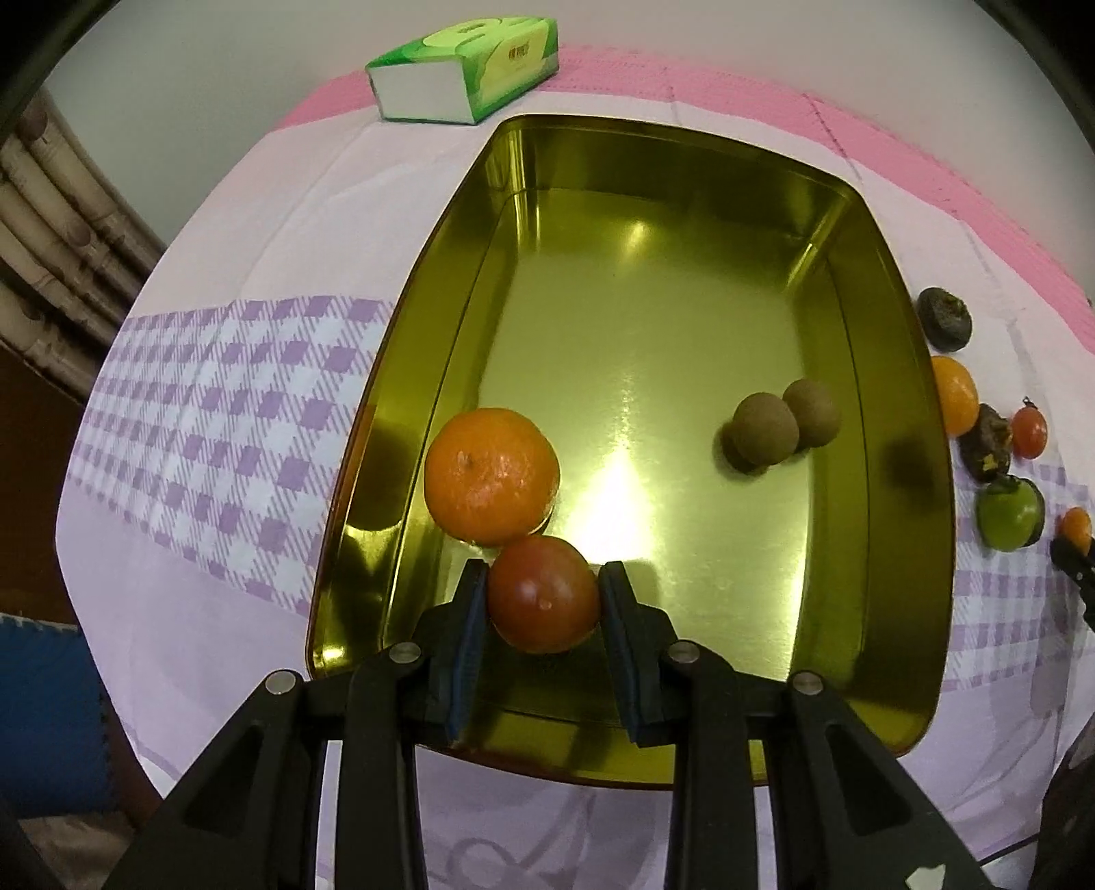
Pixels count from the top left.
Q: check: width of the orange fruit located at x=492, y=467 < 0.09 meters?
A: yes
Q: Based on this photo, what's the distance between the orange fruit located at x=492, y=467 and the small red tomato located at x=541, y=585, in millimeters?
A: 33 millimeters
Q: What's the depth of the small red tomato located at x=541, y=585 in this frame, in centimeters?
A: 10.4 centimeters
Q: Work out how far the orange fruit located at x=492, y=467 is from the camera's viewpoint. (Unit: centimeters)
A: 11.1 centimeters
